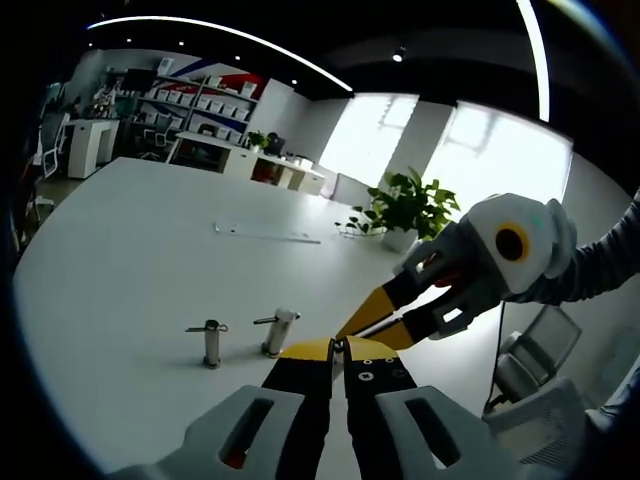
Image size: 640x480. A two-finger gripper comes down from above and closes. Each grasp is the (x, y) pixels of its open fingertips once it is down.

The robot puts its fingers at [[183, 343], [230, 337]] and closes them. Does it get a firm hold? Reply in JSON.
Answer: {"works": true}

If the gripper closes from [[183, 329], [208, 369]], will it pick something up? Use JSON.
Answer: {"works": true}

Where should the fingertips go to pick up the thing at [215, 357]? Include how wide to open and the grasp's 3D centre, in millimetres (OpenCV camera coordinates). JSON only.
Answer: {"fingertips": [[204, 323], [216, 370]], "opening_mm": 55, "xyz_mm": [-114, 93, 156]}

